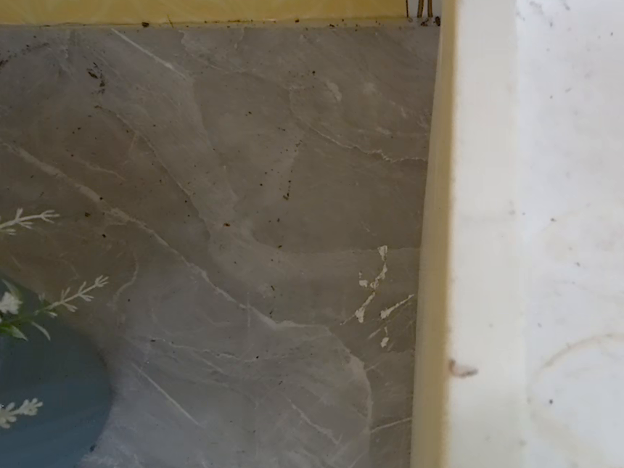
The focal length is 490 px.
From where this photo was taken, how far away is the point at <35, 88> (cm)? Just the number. 48
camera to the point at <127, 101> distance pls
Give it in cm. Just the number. 46
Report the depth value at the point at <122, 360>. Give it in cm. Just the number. 37
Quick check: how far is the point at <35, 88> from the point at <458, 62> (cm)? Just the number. 44
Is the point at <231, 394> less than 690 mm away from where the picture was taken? yes
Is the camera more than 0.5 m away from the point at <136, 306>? no
